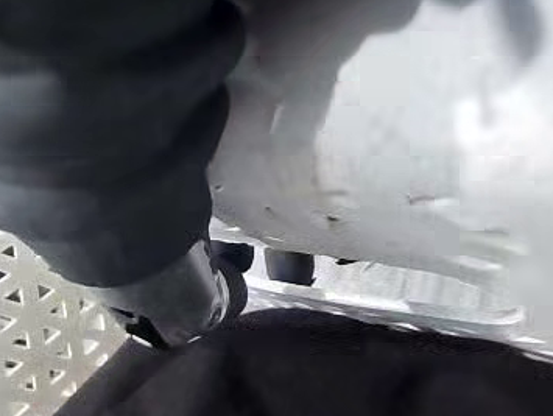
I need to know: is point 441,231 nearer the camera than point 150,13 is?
No.
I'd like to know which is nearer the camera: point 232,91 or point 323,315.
point 232,91
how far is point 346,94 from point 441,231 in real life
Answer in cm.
3
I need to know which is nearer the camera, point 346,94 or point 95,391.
point 346,94
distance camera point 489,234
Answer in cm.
7
